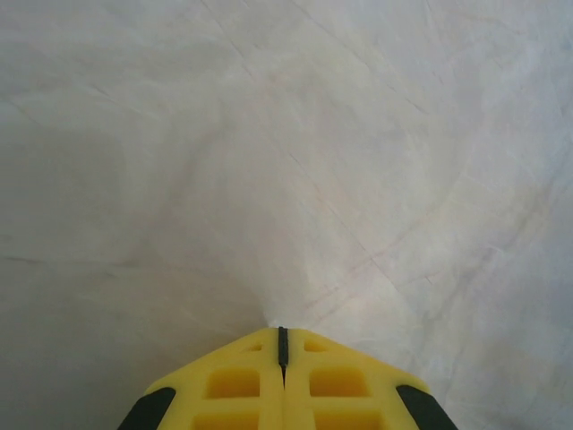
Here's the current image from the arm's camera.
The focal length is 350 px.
Depth estimate for the spot at (101, 262), please. Answer: 72mm.
The spot at (91, 377) vs the spot at (491, 114), which is nearer the lens? Answer: The spot at (91, 377).
Say the depth of the spot at (100, 232). Answer: 72mm.
The spot at (78, 51) and the spot at (256, 305): which is further from the camera? Answer: The spot at (256, 305).
Not the pixel distance, the real one: how far is the spot at (491, 114) from the spot at (101, 262)? Answer: 160mm.
How far away does the spot at (381, 274) sit from the point where this was shot? Answer: 120mm.
Based on this photo, what's the distance between the spot at (78, 51) and the spot at (91, 377)? Answer: 66mm.
